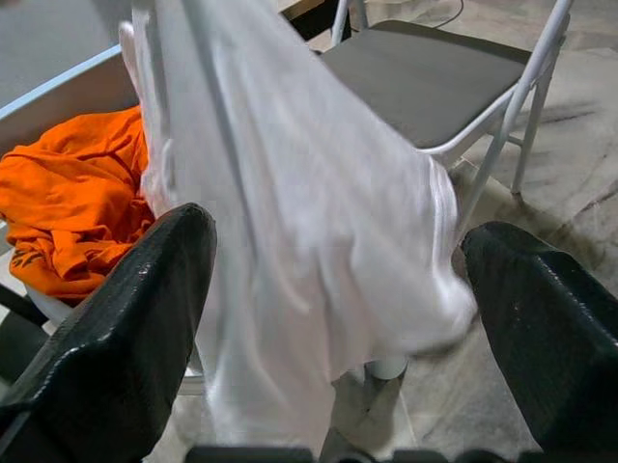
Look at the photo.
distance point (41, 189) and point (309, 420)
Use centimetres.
About 33.5 cm.
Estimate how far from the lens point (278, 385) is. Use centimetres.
About 27.5 cm.
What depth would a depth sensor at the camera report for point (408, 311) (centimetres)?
About 30.7 cm.
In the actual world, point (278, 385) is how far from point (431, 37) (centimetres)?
About 78.4 cm.
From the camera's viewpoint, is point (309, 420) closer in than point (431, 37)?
Yep.
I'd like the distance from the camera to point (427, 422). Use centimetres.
About 73.8 cm.
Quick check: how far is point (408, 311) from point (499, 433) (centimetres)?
About 57.1 cm.
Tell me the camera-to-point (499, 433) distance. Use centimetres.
About 70.7 cm.
